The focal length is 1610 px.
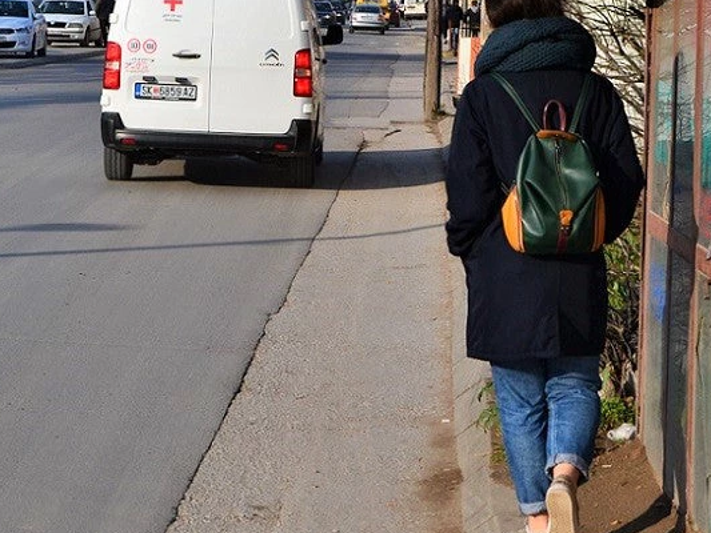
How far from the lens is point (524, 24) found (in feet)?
15.5

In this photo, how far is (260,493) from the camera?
618 centimetres

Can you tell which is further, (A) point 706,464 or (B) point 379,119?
(B) point 379,119

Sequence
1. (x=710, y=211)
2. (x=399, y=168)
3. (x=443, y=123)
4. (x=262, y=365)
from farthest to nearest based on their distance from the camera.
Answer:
1. (x=443, y=123)
2. (x=399, y=168)
3. (x=262, y=365)
4. (x=710, y=211)

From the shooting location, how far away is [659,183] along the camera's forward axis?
5803 mm

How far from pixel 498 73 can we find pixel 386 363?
3987 mm

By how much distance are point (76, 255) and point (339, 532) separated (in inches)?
234

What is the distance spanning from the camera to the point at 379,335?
925 centimetres

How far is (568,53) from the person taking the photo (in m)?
4.71

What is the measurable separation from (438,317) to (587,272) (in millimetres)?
5147

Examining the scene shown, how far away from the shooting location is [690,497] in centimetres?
506

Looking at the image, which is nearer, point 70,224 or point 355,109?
point 70,224

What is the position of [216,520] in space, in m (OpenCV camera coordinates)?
(-0.50, 0.92, 5.83)

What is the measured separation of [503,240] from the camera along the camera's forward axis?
4.63 meters

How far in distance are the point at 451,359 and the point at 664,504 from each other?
10.3 feet

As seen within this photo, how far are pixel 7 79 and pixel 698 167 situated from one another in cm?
2851

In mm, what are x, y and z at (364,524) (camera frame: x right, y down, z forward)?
(34, 937, 5864)

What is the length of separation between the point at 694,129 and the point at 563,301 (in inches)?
30.0

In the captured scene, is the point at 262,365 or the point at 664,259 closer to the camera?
the point at 664,259

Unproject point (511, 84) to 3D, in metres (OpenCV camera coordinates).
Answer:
(0.45, -0.53, 4.68)

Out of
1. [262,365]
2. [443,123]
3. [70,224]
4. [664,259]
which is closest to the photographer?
[664,259]

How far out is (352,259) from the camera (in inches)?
468

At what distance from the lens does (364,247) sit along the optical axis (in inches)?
491
